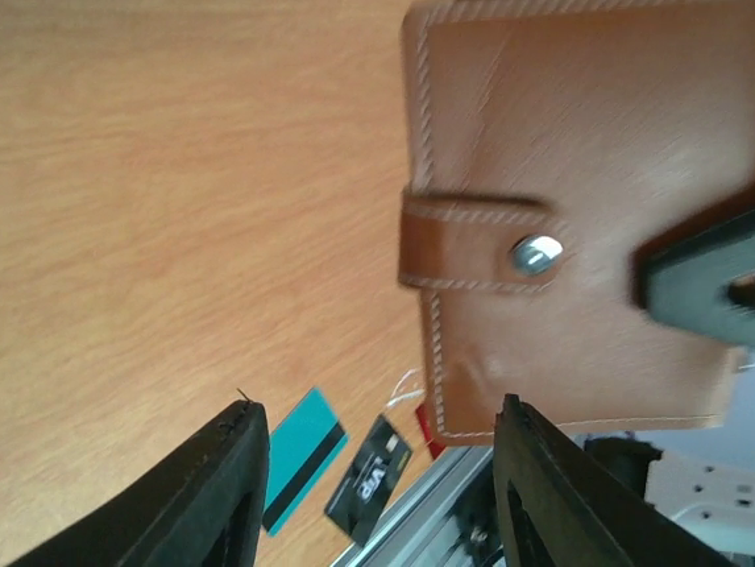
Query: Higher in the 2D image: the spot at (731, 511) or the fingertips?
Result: The fingertips are higher in the 2D image.
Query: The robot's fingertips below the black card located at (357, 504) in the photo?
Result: No.
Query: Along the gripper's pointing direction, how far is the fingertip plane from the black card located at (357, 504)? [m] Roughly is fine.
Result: Estimated 0.19 metres.
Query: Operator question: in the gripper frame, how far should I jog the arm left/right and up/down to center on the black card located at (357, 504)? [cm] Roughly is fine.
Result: It's 2 centimetres to the left and 27 centimetres down in the gripper's frame.
